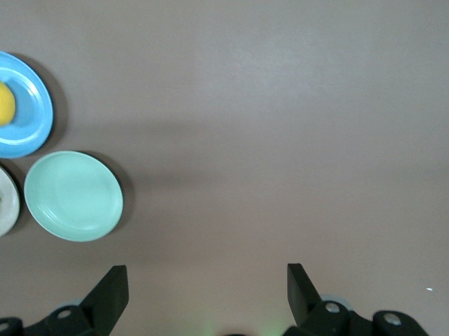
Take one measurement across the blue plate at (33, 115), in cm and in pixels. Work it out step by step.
Real size ≈ 16.8 cm
Edge pixels: (27, 64), (27, 155)
Size in the image = 155 − 64 = 91 px
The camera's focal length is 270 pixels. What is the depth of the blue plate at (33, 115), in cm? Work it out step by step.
Distance = focal length × real size / size in the image = 270 × 16.8 / 91 = 49.8 cm
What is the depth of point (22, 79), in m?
0.501
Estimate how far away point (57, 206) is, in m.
0.572
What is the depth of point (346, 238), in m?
0.620
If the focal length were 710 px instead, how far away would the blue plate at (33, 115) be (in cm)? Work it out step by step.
Distance = focal length × real size / size in the image = 710 × 16.8 / 91 = 131.1 cm
